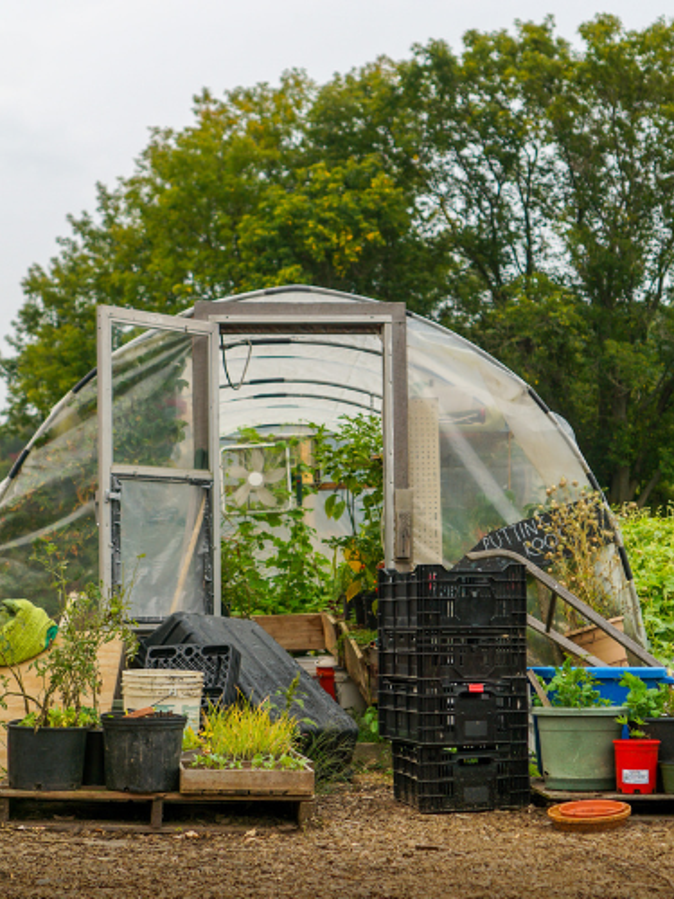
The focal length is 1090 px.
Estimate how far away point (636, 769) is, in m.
4.953
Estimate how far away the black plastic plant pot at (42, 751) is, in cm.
461.7
